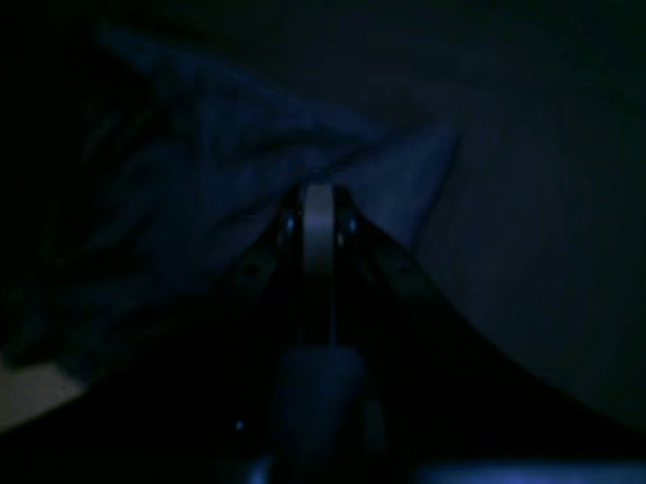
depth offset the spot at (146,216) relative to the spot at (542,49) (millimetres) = 47
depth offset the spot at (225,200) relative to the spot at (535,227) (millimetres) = 32
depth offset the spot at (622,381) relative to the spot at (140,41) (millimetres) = -37
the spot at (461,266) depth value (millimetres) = 193
